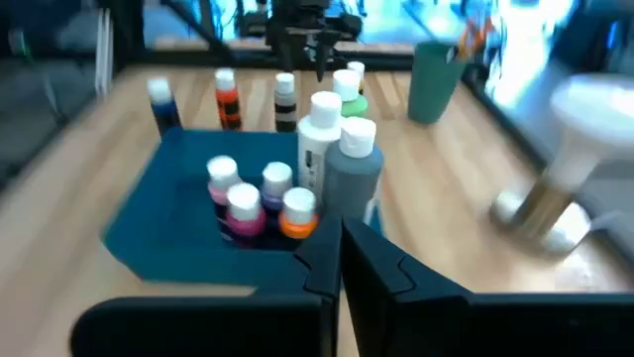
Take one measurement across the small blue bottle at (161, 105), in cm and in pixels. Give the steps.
Real size ~ 3.2 cm
Opposite edges: (151, 109), (174, 101)
Apparent size = sqrt((174 - 151)**2 + (109 - 101)**2) = 24 px
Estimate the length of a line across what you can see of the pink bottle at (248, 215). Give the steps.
Real size ~ 3.4 cm
Opposite edges: (227, 215), (264, 215)
Apparent size = 264 - 227 = 37 px
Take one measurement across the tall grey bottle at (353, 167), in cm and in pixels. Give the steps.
Real size ~ 4.6 cm
Opposite edges: (325, 160), (379, 174)
Apparent size = sqrt((379 - 325)**2 + (174 - 160)**2) = 56 px
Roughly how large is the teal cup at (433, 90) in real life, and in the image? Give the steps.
Real size ~ 13.4 cm
Opposite edges: (427, 124), (443, 44)
Apparent size = sqrt((443 - 427)**2 + (124 - 44)**2) = 82 px
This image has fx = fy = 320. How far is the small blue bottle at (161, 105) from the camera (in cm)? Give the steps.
Depth = focal length * real size / apparent size = 320 * 3.2 / 24 = 42.7 cm
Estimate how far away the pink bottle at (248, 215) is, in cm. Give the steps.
Depth = focal length * real size / apparent size = 320 * 3.4 / 37 = 29.4 cm
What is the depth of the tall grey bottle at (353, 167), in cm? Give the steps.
Depth = focal length * real size / apparent size = 320 * 4.6 / 56 = 26.3 cm
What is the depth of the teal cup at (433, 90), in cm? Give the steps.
Depth = focal length * real size / apparent size = 320 * 13.4 / 82 = 52.3 cm
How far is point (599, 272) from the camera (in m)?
0.359
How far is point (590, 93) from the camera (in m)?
0.299
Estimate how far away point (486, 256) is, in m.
0.367
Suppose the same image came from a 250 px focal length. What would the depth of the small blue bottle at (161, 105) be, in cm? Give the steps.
Depth = focal length * real size / apparent size = 250 * 3.2 / 24 = 33.3 cm
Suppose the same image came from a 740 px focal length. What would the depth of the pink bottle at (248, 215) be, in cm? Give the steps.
Depth = focal length * real size / apparent size = 740 * 3.4 / 37 = 68.0 cm
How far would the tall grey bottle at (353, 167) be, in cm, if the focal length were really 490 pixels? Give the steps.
Depth = focal length * real size / apparent size = 490 * 4.6 / 56 = 40.2 cm
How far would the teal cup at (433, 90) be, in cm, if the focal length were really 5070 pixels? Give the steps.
Depth = focal length * real size / apparent size = 5070 * 13.4 / 82 = 828.5 cm
